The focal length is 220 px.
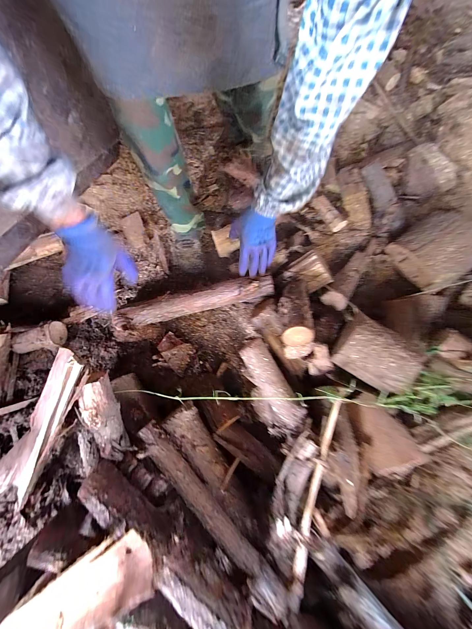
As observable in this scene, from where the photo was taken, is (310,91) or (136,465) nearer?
(310,91)

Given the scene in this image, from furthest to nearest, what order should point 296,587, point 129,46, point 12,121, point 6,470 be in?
point 6,470, point 296,587, point 129,46, point 12,121

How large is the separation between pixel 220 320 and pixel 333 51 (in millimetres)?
637

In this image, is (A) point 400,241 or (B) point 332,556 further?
(A) point 400,241

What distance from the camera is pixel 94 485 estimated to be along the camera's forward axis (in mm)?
477

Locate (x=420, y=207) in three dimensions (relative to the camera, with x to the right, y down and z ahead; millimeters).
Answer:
(648, -377, 789)

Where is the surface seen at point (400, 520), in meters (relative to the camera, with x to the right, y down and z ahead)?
(0.457, 0.574, 0.624)

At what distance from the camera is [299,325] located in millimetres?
544

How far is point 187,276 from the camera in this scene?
0.79 m

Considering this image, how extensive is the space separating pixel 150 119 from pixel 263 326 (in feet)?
1.76

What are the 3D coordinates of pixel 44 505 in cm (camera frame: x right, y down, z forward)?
(-53.8, 53.7, 62.8)

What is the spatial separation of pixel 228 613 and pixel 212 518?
13.8 centimetres

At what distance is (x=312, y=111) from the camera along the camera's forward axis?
305 mm

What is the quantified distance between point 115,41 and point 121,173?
24.58 inches

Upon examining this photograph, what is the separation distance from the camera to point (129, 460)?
540mm

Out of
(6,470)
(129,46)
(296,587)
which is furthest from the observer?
(6,470)

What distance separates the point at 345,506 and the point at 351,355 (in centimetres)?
35.6

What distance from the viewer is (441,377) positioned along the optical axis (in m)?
0.58

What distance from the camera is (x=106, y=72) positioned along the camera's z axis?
1.150ft

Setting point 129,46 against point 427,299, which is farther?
point 427,299

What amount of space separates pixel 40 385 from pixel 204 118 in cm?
119.1

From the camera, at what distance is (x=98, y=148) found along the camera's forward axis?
2.441 ft

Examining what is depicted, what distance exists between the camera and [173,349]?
716 millimetres
